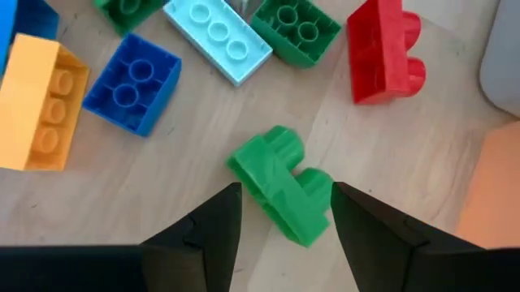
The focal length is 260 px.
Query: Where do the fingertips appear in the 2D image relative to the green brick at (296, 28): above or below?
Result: below
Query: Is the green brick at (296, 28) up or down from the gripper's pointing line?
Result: up
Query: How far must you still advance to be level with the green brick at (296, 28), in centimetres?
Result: 7.9
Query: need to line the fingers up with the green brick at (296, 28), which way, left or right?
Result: right
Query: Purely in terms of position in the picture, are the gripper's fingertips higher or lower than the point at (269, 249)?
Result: higher
